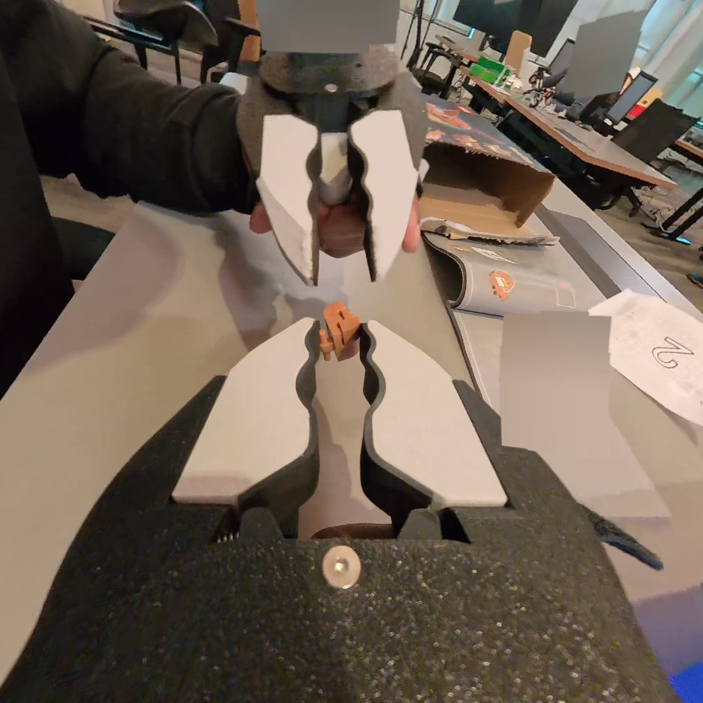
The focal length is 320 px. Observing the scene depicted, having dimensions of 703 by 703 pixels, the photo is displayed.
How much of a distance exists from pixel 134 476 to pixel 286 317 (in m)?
0.20

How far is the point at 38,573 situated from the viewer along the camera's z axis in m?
0.13

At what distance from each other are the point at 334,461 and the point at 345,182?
16.6 centimetres

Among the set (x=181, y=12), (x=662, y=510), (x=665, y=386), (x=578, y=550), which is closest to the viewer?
(x=578, y=550)

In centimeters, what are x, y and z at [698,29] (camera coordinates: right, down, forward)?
(522.1, -488.3, 494.6)

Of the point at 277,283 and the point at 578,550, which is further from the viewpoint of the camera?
the point at 277,283

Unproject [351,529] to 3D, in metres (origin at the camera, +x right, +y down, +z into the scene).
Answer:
(0.000, 0.096, 0.174)

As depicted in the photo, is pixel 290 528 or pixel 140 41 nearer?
pixel 290 528

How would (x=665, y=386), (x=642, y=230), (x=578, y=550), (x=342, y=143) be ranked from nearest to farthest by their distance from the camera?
(x=578, y=550), (x=342, y=143), (x=665, y=386), (x=642, y=230)

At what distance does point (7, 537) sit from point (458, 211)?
543mm

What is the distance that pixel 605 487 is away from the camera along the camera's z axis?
23.7 centimetres

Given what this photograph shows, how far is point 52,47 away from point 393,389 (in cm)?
34.4

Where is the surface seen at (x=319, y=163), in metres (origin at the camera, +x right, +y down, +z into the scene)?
(-0.017, -0.095, 0.158)

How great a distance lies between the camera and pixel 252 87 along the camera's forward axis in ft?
0.53

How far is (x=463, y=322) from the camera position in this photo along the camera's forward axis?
1.013 ft

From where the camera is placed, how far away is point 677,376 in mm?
353

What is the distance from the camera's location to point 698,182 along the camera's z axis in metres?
4.69

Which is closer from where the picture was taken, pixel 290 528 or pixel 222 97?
pixel 290 528

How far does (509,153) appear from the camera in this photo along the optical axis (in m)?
0.47

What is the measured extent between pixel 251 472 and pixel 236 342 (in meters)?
0.17

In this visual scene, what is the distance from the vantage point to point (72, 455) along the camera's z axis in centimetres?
15.6

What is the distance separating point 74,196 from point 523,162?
5.935 feet

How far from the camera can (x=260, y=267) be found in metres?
0.28
